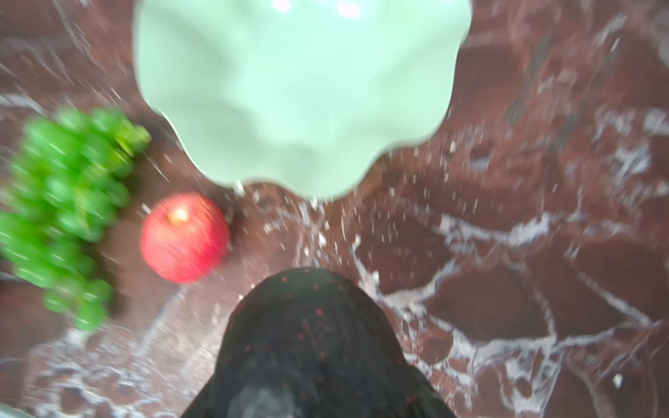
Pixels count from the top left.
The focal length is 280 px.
The depth of the spot at (142, 8) is 7.4 inches.
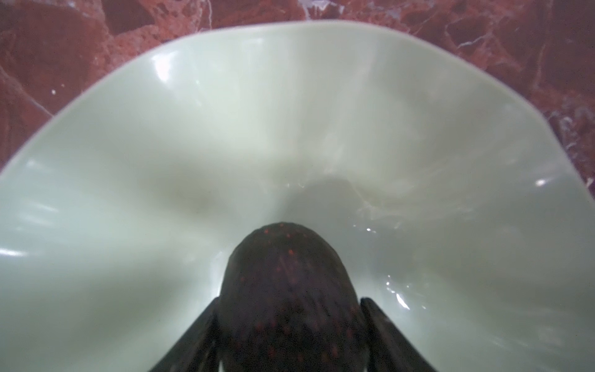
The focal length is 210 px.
The depth of the spot at (502, 233) is 3.2 inches.
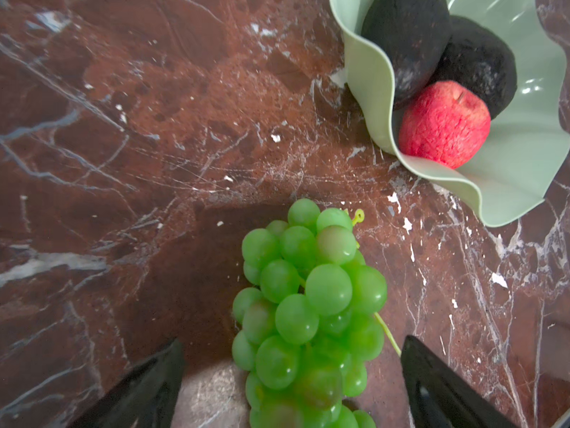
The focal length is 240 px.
The depth of the spot at (305, 98) is 6.8 inches.
